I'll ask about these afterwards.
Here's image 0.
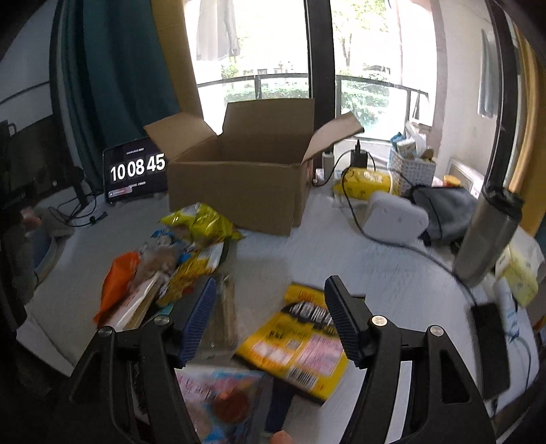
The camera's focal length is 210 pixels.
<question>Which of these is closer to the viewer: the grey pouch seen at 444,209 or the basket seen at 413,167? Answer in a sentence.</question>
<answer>Between the grey pouch seen at 444,209 and the basket seen at 413,167, the one more in the foreground is the grey pouch.</answer>
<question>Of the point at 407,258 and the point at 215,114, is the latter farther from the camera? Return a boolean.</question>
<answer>True</answer>
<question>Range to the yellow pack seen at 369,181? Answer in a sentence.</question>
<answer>The estimated depth of the yellow pack seen at 369,181 from the camera is 41.2 centimeters.</answer>
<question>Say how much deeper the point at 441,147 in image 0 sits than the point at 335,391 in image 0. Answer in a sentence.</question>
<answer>Seen from the camera, the point at 441,147 in image 0 lies further off than the point at 335,391 in image 0 by about 136.7 centimeters.</answer>
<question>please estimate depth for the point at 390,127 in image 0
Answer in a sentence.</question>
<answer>The point at 390,127 in image 0 is at a depth of 176.2 centimeters.</answer>
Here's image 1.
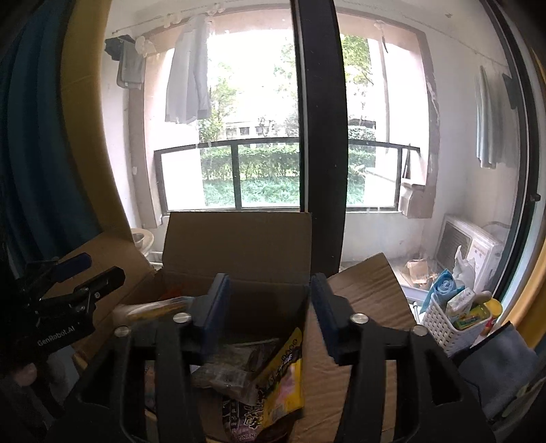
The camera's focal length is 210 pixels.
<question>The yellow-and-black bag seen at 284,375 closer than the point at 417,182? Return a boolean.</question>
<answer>True</answer>
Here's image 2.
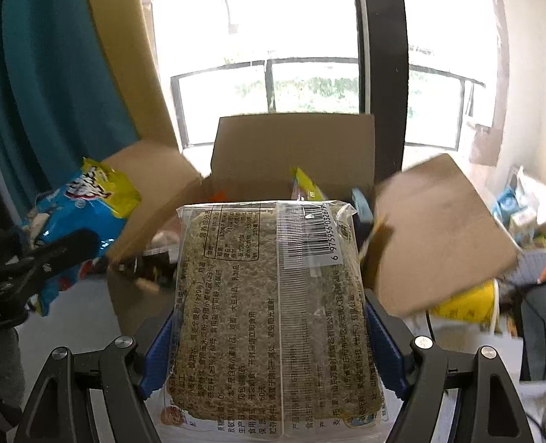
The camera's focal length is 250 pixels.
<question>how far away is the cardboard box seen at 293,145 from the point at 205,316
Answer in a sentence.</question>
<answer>The Euclidean distance from the point at 205,316 to the cardboard box seen at 293,145 measures 31.8 centimeters.</answer>
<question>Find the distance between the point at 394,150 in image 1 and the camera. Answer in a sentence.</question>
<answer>Measured from the camera, the point at 394,150 in image 1 is 163.8 centimeters away.</answer>
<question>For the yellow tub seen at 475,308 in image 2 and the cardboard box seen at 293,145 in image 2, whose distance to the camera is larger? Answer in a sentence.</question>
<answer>Comparing the cardboard box seen at 293,145 in image 2 and the yellow tub seen at 475,308 in image 2, the more distant object is the cardboard box.</answer>
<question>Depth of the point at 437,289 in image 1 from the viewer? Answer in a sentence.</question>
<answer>Looking through the camera, the point at 437,289 in image 1 is about 23.5 centimeters away.</answer>
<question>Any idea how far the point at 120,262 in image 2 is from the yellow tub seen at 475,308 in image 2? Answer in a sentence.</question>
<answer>A string stretched from the point at 120,262 in image 2 to the yellow tub seen at 475,308 in image 2 would measure 41.0 centimeters.</answer>
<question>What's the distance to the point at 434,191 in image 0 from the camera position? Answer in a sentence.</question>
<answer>The point at 434,191 in image 0 lies at roughly 35.9 centimeters from the camera.</answer>
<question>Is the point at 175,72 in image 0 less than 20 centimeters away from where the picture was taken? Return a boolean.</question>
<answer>False</answer>
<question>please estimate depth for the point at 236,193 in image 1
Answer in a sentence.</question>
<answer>Relative to the camera, the point at 236,193 in image 1 sits at a depth of 182.9 centimeters.</answer>
